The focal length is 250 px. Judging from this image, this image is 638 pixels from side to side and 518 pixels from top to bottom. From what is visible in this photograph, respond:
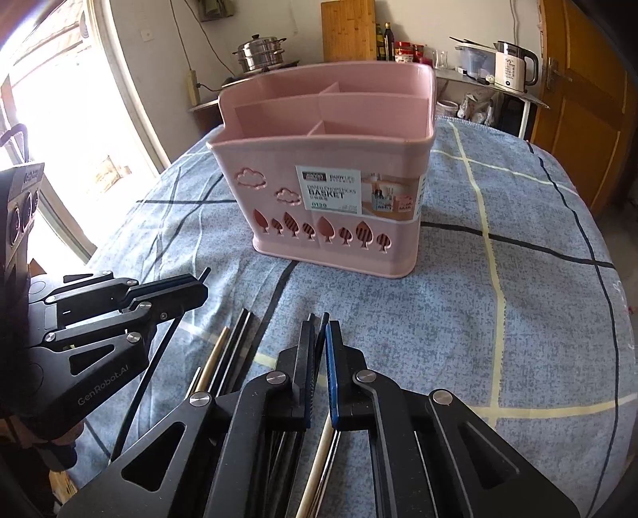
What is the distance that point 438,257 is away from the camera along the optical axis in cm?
18.5

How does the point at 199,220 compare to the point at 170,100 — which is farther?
the point at 170,100

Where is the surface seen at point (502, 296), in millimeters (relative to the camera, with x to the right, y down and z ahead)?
(144, 22, 150)

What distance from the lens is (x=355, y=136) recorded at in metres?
0.11

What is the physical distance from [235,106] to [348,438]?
0.24 metres

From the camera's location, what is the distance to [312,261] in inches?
7.98

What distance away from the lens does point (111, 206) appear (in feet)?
7.17

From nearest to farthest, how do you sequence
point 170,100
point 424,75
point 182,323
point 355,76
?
point 424,75 → point 355,76 → point 182,323 → point 170,100

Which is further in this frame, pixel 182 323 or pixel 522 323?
pixel 182 323

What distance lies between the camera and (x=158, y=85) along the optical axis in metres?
0.81

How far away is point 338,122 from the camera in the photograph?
0.14 meters

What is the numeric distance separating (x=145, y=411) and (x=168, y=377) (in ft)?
0.13

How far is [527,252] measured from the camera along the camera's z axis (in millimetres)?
168

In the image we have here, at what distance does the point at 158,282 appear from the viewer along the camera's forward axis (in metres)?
0.14

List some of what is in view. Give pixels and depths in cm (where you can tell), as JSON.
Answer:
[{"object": "wooden door", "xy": [586, 100]}, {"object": "blue checked cloth", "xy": [459, 319], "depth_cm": 14.9}, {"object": "pink divided chopstick basket", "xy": [271, 163], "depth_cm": 14.0}]

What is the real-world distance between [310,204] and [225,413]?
131 mm

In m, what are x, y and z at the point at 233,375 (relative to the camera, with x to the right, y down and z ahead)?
(-0.059, 0.076, 0.153)

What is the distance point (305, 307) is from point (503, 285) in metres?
0.16
